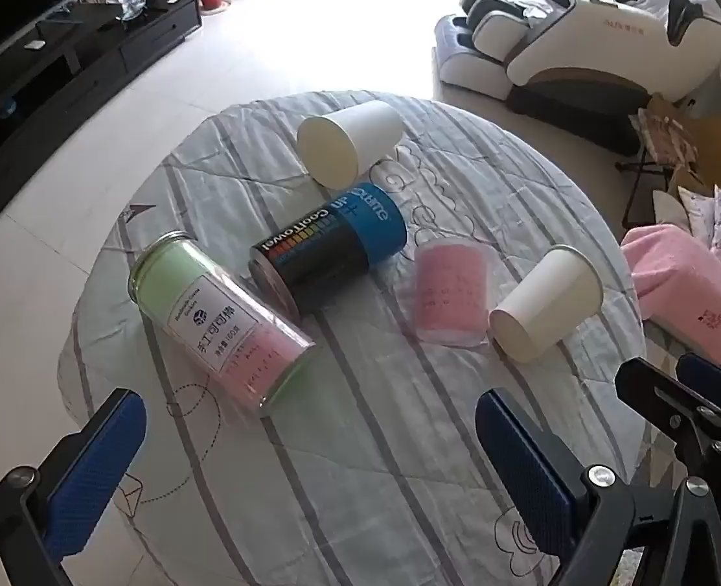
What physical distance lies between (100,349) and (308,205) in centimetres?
22.1

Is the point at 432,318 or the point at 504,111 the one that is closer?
the point at 432,318

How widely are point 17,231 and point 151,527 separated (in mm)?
1361

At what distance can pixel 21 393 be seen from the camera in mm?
812

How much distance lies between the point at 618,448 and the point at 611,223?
143.3 cm

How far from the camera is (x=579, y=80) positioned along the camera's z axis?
4.384 feet

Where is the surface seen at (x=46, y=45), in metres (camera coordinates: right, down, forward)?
(-1.134, -0.927, 0.913)

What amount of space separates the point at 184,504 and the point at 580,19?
1.724 meters

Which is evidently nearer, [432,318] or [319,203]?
[432,318]

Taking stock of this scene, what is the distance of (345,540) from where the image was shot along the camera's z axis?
0.241 meters

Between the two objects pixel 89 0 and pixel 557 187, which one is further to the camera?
pixel 89 0

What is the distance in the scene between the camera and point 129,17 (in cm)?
118.0

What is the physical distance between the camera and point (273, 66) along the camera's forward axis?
151.2 cm

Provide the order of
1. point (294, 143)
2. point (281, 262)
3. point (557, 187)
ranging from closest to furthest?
point (281, 262) → point (294, 143) → point (557, 187)

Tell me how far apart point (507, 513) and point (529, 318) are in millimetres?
153

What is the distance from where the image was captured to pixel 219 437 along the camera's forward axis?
10.15 inches

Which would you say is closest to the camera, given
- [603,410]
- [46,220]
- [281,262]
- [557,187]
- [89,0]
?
[281,262]

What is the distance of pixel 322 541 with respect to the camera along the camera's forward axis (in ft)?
0.782

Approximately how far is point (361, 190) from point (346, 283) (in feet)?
0.237

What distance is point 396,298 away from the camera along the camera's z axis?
328 millimetres

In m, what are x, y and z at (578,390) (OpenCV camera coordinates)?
(0.200, 0.088, 0.315)

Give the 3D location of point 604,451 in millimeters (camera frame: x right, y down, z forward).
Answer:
(226, 143, 293)

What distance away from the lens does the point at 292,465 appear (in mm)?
259
